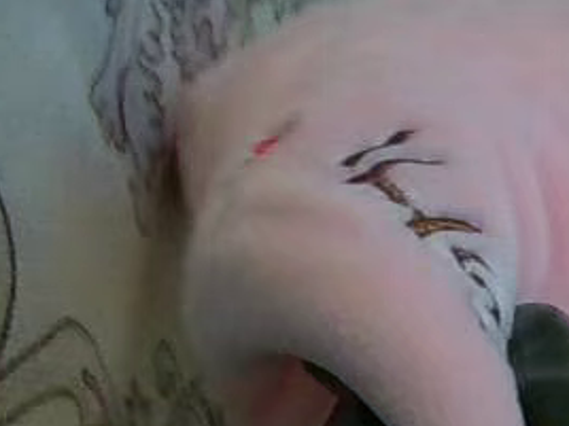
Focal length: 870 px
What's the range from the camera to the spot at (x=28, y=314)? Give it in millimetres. 185 mm
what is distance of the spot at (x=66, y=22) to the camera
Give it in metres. 0.22 m
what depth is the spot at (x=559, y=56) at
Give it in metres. 0.14 m
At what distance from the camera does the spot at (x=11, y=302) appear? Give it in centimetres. 18 cm
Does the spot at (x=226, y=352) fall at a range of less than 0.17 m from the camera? yes
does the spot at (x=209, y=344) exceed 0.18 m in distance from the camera no
